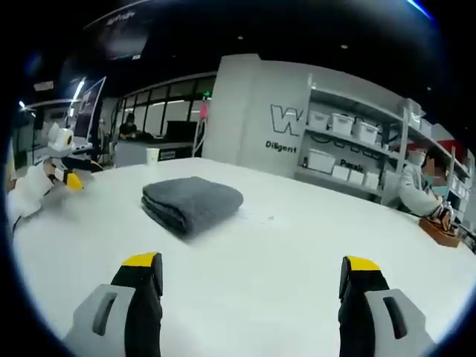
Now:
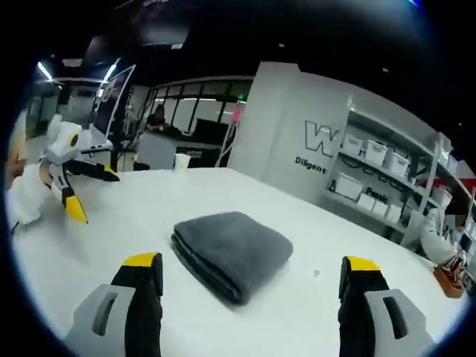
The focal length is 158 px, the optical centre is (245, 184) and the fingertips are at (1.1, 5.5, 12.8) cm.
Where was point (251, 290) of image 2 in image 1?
[204, 224]
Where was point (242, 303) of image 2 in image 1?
[193, 233]
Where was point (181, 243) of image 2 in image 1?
[147, 200]
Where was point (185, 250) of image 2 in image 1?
[150, 203]
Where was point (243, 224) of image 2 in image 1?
[200, 182]
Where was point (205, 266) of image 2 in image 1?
[164, 209]
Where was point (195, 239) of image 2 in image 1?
[158, 193]
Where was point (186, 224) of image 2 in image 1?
[152, 185]
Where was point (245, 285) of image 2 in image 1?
[196, 218]
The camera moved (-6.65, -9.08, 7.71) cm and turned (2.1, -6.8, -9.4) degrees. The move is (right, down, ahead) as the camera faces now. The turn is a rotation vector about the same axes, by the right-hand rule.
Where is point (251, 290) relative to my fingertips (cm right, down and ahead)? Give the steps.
Match in image 1: (204, 224)
Lens distortion: too large to triangulate
Depth ≈ 18.1 cm
Right of the camera ≈ 0.8 cm
Down from the camera ≈ 14.4 cm
Offset = (right, down, depth) - fingertips = (0.8, 14.4, 18.1) - (1.1, 5.5, 12.8) = (-0.3, 8.9, 5.3) cm
Between the fingers? no
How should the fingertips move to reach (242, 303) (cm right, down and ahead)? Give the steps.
Match in image 1: (193, 233)
Lens distortion: too large to triangulate
Depth ≈ 17.8 cm
Right of the camera ≈ -0.4 cm
Down from the camera ≈ 16.7 cm
Offset = (right, down, depth) - fingertips = (-0.4, 16.7, 17.8) - (1.1, 5.5, 12.8) = (-1.5, 11.2, 5.0) cm
Between the fingers? no
